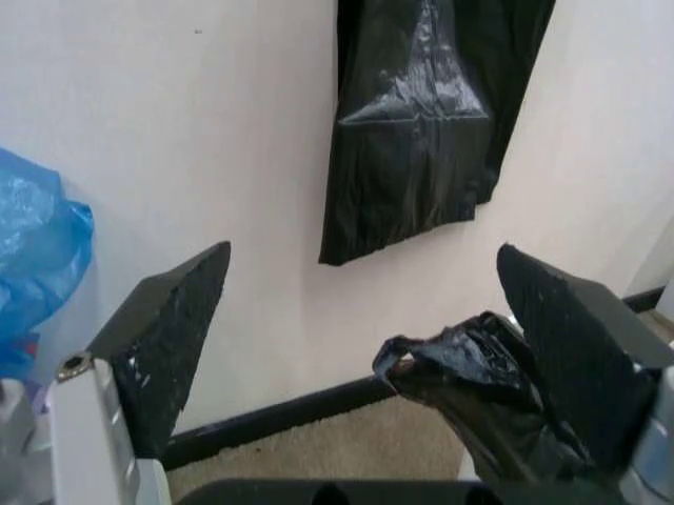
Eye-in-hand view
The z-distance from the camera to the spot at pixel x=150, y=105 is 367 mm.
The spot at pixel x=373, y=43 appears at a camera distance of 342 mm.
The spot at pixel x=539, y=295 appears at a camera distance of 99 mm.
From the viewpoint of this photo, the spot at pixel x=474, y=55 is 454 mm away.
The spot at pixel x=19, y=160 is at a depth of 334 mm.
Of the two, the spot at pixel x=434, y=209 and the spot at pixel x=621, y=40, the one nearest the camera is the spot at pixel x=434, y=209.
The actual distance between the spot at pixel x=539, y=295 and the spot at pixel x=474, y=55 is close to 430 mm.
